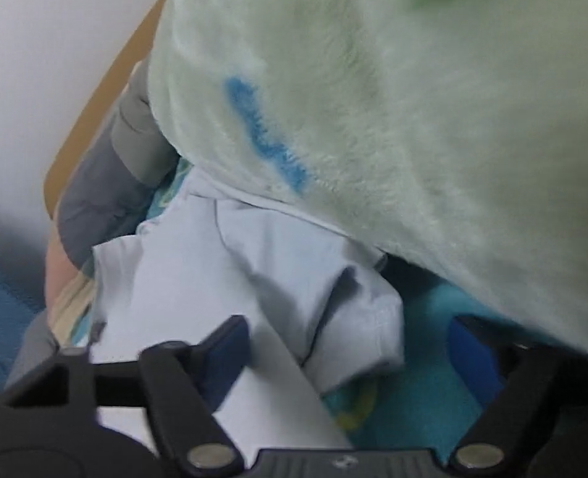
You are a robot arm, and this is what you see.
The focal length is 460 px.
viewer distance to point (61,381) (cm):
8.3
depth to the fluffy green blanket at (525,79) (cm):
4.9
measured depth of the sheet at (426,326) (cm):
15.2
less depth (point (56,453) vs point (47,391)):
point (56,453)
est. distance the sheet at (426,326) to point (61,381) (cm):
11.6
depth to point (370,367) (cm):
14.1
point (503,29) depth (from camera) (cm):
4.7
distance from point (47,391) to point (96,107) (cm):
91.2
